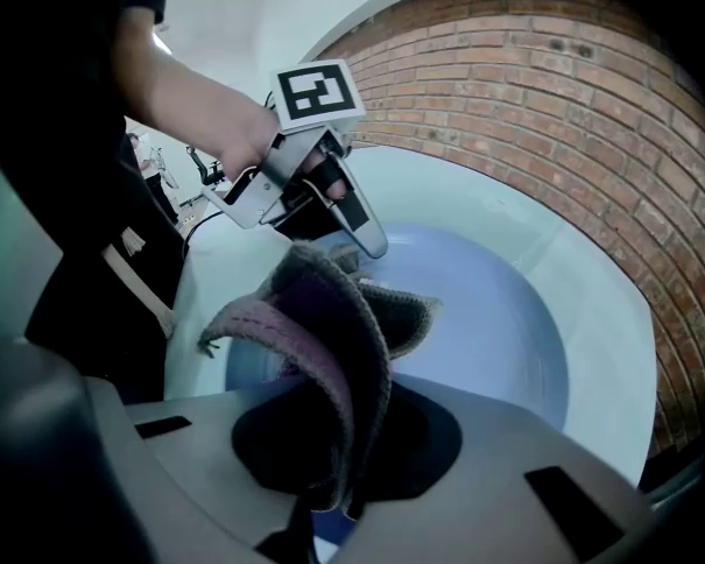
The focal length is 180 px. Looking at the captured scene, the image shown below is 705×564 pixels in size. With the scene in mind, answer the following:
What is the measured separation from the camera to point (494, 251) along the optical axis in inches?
7.95

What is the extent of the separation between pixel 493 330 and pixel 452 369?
53 mm

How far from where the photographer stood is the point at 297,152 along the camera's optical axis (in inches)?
4.12

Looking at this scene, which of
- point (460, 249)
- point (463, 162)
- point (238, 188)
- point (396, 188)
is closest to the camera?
point (238, 188)

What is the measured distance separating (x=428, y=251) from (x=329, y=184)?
0.12 m

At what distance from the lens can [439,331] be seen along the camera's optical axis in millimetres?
136

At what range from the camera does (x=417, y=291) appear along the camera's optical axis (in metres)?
0.16

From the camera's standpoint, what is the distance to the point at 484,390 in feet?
0.33

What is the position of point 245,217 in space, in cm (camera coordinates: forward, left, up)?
(13.3, 9.1, 5.5)

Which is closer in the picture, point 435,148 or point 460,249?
point 460,249

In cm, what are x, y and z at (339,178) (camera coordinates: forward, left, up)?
(13.2, 1.1, 8.4)

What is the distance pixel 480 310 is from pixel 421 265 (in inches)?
2.91

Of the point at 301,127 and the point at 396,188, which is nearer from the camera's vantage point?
the point at 301,127

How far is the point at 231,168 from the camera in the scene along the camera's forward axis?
11.6 cm

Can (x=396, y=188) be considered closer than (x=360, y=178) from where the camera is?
Yes

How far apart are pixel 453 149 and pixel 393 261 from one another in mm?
623

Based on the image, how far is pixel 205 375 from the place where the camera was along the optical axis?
11.9 cm

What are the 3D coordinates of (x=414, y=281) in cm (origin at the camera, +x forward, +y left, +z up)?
(16.9, -6.1, 0.1)

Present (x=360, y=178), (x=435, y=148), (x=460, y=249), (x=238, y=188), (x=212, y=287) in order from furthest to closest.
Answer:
(x=435, y=148) > (x=360, y=178) > (x=212, y=287) > (x=460, y=249) > (x=238, y=188)

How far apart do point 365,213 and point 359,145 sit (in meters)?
1.11

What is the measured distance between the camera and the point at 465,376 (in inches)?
4.34

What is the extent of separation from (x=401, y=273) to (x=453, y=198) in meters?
0.26

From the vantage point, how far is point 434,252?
17.9 cm
